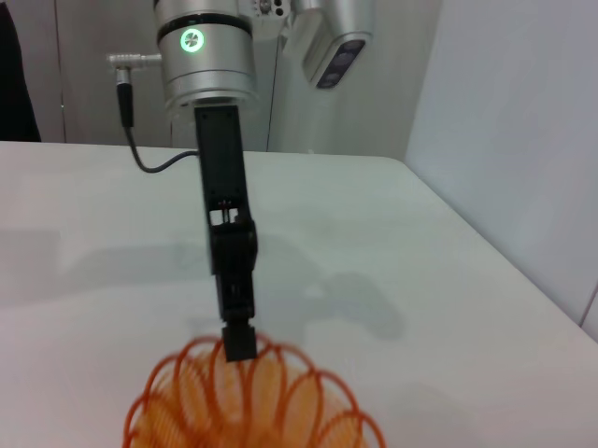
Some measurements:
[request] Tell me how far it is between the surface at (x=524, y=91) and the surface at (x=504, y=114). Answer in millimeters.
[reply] 41
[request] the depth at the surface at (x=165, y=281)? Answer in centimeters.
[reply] 51.5
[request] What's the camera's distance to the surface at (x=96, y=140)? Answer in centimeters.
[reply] 158.4
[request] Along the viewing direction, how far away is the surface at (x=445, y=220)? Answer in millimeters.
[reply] 739
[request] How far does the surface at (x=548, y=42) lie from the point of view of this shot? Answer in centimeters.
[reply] 60.5
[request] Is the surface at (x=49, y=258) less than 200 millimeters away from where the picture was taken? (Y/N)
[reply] N
